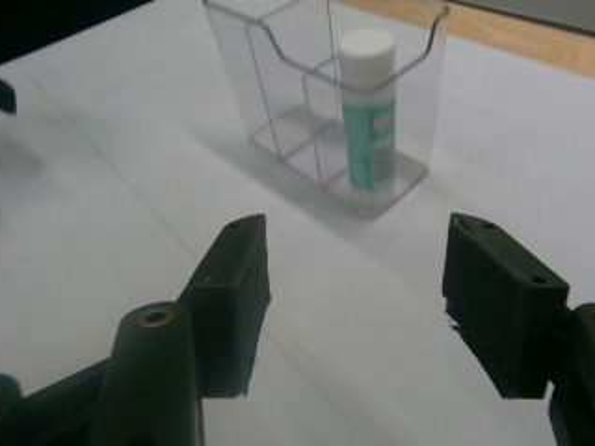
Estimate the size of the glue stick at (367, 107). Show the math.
Physical size ≈ 8.7 cm
Edge pixels: (367, 28), (367, 190)
Size in pixels = 190 − 28 = 162 px
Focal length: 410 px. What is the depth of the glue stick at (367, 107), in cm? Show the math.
Distance from the camera = focal length × physical size / size in pixels = 410 × 8.7 / 162 = 22.0 cm
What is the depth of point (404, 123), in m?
0.207
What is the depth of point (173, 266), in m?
0.234
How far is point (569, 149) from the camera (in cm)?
25.7
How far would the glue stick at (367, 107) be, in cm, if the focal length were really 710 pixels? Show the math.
Distance from the camera = focal length × physical size / size in pixels = 710 × 8.7 / 162 = 38.1 cm
